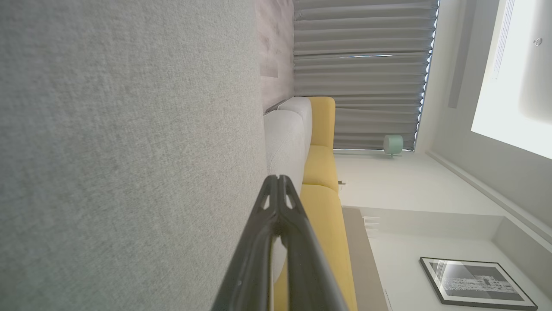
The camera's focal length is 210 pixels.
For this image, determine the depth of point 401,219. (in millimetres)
Point 401,219 sits about 1880 millimetres away.

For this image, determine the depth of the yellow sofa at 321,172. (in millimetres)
The yellow sofa at 321,172 sits about 1930 millimetres away.

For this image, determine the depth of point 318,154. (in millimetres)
Point 318,154 sits about 2408 millimetres away.

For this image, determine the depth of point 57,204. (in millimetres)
Point 57,204 sits about 88 millimetres away.

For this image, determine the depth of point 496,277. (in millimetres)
Point 496,277 sits about 1369 millimetres away.

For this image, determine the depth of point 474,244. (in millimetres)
Point 474,244 sits about 1739 millimetres away.

